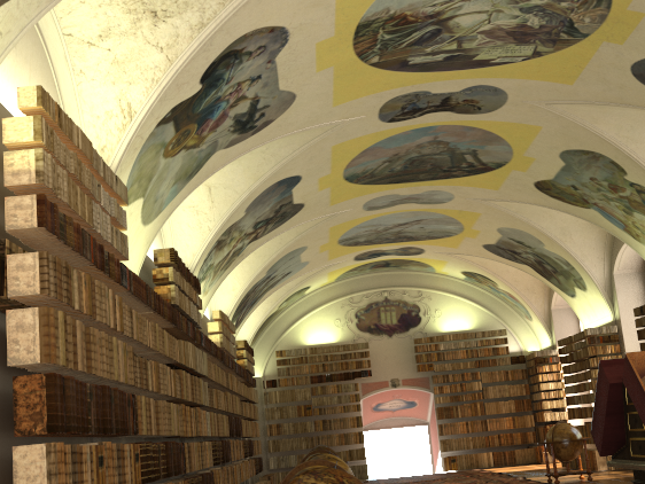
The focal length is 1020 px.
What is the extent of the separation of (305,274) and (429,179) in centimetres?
1057

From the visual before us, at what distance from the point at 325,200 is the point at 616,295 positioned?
9204 millimetres

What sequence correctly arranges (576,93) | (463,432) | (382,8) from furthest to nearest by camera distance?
1. (463,432)
2. (576,93)
3. (382,8)

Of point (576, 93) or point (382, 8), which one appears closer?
point (382, 8)

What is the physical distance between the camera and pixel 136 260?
15.6 metres

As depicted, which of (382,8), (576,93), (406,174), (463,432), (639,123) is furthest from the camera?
(463,432)

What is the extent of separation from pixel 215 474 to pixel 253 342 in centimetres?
1726

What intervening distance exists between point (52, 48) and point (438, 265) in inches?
1026

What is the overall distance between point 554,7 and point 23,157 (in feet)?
29.6

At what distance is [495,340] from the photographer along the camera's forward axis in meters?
37.1

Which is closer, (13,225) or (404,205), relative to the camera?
(13,225)

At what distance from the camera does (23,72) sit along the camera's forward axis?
10714mm

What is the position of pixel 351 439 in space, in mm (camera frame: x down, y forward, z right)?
(7031, 36374, 1044)

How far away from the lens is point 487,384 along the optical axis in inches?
1479

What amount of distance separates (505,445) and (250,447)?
423 inches

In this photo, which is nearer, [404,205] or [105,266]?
[105,266]

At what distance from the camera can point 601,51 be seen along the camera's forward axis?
16.1 m

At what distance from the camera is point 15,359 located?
830cm

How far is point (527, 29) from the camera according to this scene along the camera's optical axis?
51.3ft

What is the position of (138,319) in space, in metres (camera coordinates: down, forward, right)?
(0.96, 12.63, -2.28)

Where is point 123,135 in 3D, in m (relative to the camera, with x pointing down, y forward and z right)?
(-1.32, 12.62, -2.47)

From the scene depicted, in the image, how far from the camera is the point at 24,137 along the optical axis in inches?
340

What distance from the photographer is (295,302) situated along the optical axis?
38077 mm
